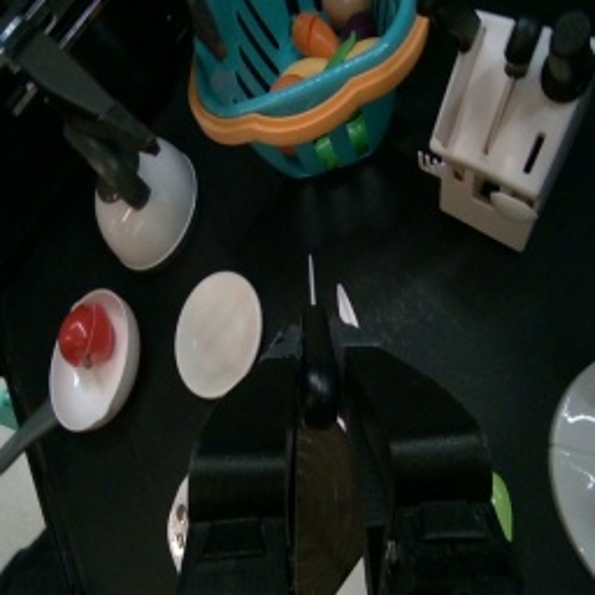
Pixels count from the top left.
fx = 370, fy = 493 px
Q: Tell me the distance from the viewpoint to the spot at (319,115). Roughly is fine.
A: ~257 mm
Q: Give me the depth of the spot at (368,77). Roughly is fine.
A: ~247 mm
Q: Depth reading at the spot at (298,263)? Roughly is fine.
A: ~336 mm
